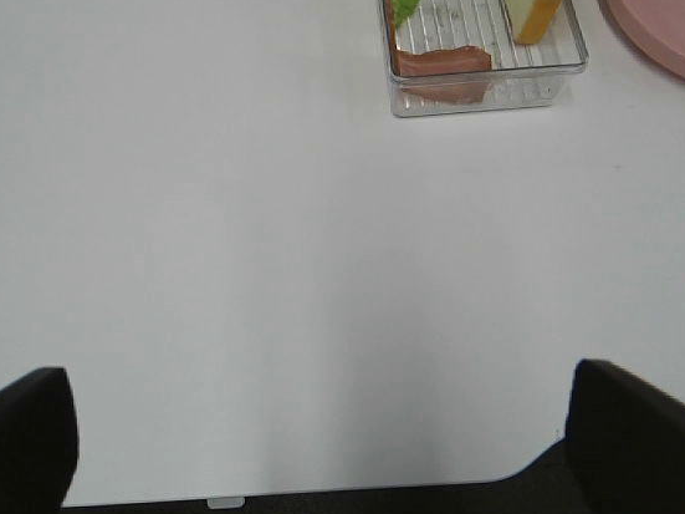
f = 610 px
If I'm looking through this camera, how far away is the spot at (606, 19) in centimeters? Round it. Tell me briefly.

It's roughly 49 cm from the lens.

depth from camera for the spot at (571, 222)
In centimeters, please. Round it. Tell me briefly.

About 42 cm.

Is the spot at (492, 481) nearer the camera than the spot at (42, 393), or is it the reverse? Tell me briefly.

The spot at (42, 393), it seems.

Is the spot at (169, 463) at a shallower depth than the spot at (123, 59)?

Yes

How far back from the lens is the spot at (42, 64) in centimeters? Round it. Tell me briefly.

Estimated at 46 cm.

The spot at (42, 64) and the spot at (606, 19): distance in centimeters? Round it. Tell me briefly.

It's about 44 cm.

